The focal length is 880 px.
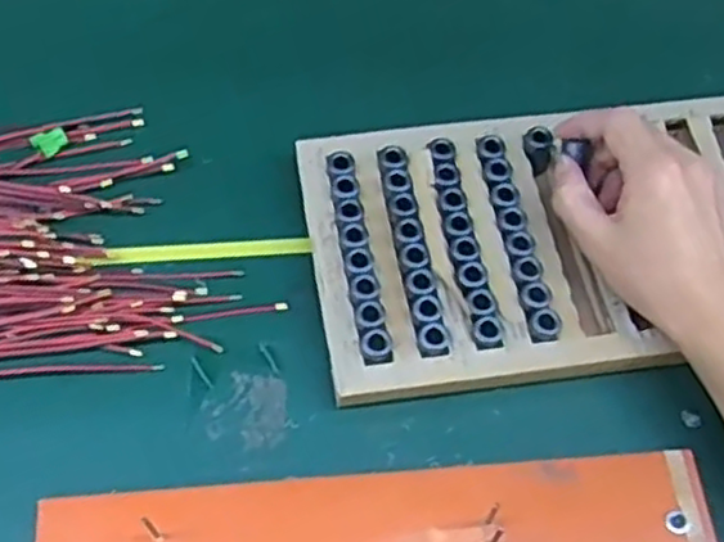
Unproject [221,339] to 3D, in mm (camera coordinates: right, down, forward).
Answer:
(-80, 39, 498)

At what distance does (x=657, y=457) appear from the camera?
0.465 meters

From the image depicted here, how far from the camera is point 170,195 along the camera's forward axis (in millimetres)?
545

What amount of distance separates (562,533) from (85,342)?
27.9 cm

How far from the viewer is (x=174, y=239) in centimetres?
53.2

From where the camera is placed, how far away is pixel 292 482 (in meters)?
0.445

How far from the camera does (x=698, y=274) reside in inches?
17.82

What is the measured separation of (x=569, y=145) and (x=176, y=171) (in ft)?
0.784

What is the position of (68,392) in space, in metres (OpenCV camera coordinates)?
(-0.160, 0.066, 0.476)

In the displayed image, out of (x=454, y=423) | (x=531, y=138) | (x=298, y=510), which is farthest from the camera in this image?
(x=531, y=138)

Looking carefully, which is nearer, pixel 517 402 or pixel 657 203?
pixel 657 203

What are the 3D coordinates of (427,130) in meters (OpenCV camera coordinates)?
(0.040, -0.086, 0.546)

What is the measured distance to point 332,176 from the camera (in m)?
0.525

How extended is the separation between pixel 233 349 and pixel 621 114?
25.3 centimetres

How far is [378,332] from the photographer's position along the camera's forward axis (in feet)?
1.552

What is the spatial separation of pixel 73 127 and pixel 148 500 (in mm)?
254

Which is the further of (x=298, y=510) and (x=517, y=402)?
(x=517, y=402)

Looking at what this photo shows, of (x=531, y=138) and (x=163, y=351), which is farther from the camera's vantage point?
(x=531, y=138)

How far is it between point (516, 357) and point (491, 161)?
12.6 cm

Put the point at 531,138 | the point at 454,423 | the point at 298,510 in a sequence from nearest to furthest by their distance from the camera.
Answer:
1. the point at 298,510
2. the point at 454,423
3. the point at 531,138

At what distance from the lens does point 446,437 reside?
478 millimetres

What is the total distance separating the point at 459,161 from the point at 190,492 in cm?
25.0

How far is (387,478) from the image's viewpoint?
44.8cm
